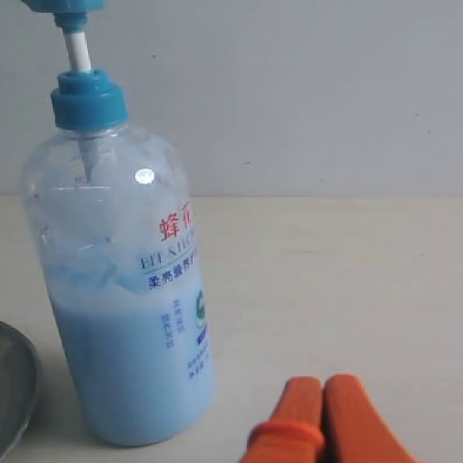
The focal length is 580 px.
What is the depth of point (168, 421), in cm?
36.4
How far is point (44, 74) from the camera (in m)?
0.644
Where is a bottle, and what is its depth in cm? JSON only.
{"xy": [107, 202], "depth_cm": 29.5}
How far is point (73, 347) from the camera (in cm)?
33.8
